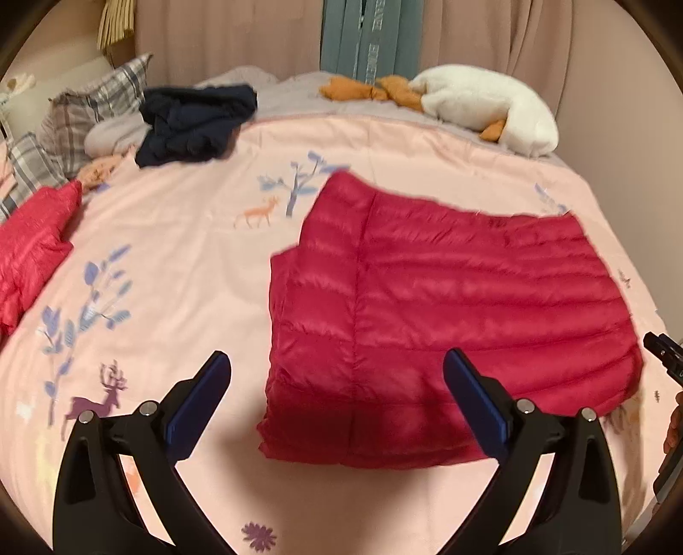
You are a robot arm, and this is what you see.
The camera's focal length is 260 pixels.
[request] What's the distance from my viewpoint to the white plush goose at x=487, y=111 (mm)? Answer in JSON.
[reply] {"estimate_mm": 523}
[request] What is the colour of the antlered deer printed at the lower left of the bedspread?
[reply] Purple
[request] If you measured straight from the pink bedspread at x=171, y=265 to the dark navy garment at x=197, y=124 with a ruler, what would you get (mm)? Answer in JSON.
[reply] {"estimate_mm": 350}
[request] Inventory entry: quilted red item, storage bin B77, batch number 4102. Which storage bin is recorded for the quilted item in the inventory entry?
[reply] The recorded storage bin is B77.
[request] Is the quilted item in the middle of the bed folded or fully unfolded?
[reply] Folded
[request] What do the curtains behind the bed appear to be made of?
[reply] Woven fabric
